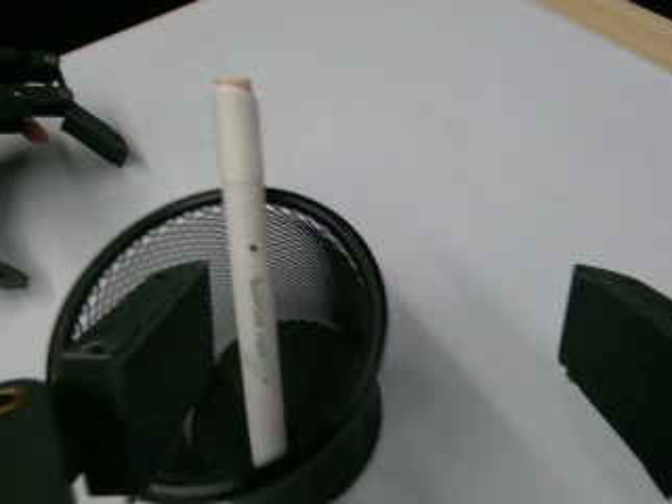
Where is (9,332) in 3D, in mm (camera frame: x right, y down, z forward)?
(-171, 42, 239)

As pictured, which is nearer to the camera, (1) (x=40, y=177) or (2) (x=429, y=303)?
(2) (x=429, y=303)

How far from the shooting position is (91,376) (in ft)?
0.21

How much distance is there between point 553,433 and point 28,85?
0.33 meters

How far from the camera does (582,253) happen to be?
0.23 meters

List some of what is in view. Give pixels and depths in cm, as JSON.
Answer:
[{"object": "cup", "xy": [318, 246], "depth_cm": 15.6}, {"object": "pen", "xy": [246, 276], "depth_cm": 13.9}]

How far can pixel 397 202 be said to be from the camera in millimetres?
260

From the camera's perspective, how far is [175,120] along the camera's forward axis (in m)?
0.32

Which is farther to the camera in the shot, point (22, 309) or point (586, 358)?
point (22, 309)

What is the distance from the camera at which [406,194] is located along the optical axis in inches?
10.35

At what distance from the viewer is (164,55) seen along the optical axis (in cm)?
36.3

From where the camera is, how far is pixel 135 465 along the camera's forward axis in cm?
6.8

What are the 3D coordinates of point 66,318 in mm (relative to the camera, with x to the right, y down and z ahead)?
(-74, 18, 125)

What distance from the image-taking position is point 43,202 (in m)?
0.29

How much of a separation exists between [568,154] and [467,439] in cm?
17.8

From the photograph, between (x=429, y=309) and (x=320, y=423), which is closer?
(x=320, y=423)

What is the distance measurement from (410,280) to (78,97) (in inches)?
11.34

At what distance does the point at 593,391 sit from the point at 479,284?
5.64 inches
